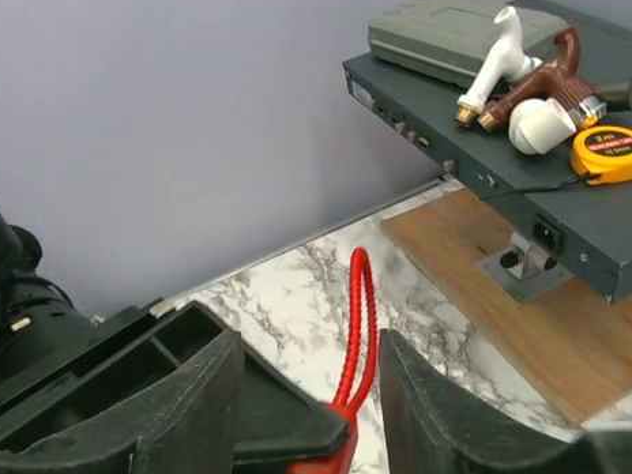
Which is at a greater distance from the camera, point [42, 315] or point [597, 70]? Tell me briefly. Looks like point [597, 70].
Which is the far one, point [248, 300] or point [380, 166]? Answer in a sentence. Point [380, 166] is deeper.
Depth estimate for point [292, 330], please. (in centimetres) Answer in a sentence. That's 77 cm.
is point [333, 36] further away than 100 cm from cam
Reply YES or NO. NO
